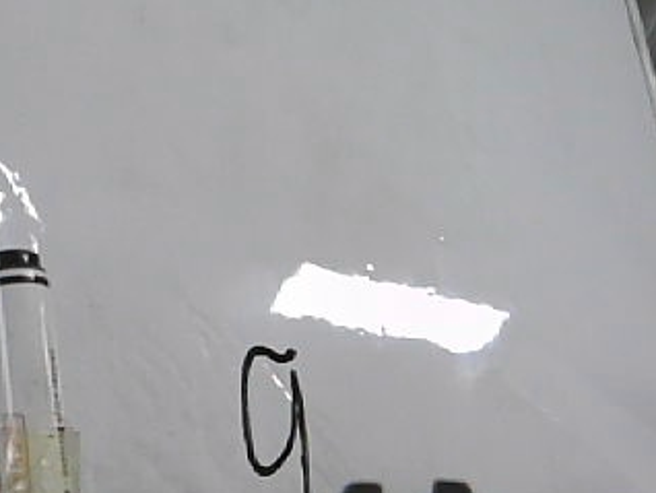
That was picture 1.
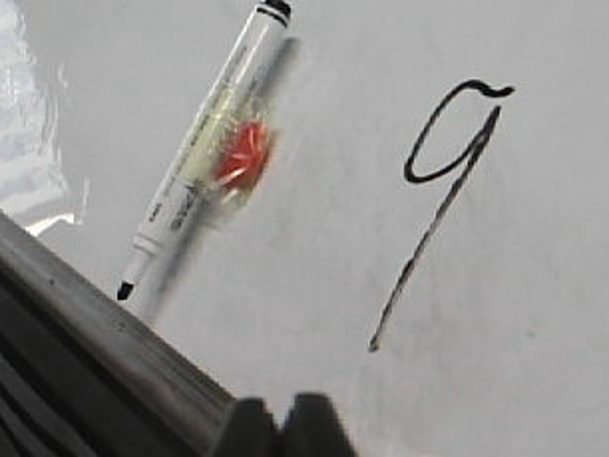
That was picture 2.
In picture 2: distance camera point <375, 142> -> ~36 cm
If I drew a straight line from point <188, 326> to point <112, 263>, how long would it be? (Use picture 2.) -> ~7 cm
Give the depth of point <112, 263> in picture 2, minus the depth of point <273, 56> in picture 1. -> 6 cm
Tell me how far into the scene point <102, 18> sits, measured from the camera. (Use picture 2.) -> ~54 cm
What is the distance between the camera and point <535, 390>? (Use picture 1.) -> ~45 cm
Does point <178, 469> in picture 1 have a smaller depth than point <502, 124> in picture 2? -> yes
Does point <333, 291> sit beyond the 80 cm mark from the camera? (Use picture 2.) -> no
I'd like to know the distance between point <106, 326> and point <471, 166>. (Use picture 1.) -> ~24 cm
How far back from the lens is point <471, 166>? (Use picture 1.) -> ~47 cm
